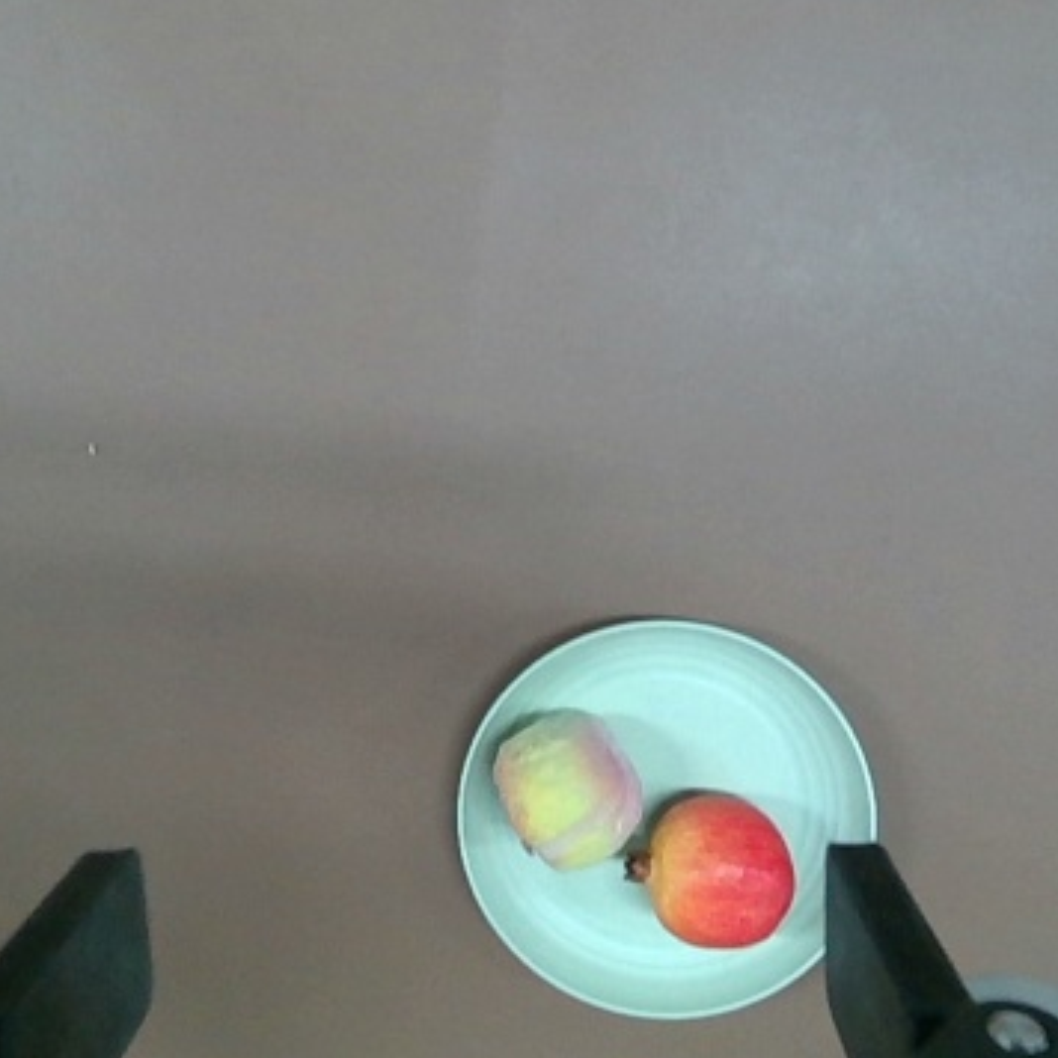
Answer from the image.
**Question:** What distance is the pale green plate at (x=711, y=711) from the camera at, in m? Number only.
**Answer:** 0.622

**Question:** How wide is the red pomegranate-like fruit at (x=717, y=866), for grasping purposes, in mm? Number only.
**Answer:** 78

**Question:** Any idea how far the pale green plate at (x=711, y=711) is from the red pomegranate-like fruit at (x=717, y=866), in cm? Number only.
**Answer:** 8.3

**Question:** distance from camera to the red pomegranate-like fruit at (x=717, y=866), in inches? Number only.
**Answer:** 22.5

